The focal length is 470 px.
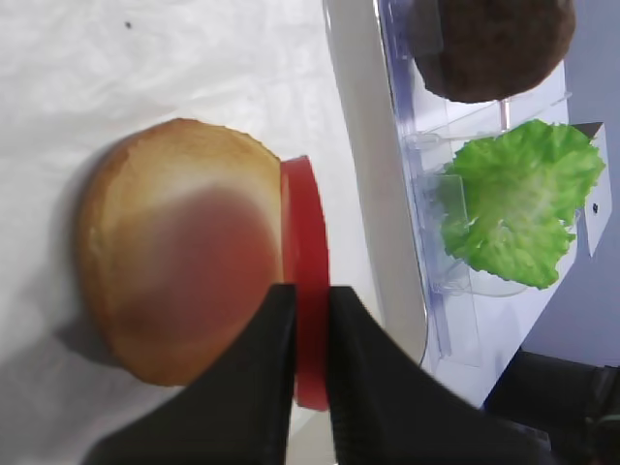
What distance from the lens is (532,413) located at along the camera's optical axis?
1.437 feet

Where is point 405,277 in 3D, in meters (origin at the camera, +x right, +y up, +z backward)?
(0.055, -0.039, -0.276)

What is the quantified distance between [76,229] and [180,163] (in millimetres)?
39

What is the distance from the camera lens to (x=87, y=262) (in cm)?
14.6

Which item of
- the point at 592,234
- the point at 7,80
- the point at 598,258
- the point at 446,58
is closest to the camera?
the point at 7,80

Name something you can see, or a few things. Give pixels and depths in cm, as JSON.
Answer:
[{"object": "tomato slice", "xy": [305, 243], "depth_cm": 10.8}]

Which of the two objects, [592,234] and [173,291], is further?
[592,234]

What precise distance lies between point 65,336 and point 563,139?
0.287 m

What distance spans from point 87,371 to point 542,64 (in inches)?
9.89

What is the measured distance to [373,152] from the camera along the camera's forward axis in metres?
0.259

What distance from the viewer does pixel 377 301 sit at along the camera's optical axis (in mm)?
283

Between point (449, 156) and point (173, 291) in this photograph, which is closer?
point (173, 291)

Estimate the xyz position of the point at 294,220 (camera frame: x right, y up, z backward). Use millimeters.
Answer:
(-4, -2, -110)

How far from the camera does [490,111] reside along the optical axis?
408 millimetres

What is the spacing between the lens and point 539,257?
1.065 feet

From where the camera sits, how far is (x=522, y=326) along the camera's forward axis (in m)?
0.475

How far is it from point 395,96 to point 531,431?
347 millimetres

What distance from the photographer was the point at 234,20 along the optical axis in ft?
0.658
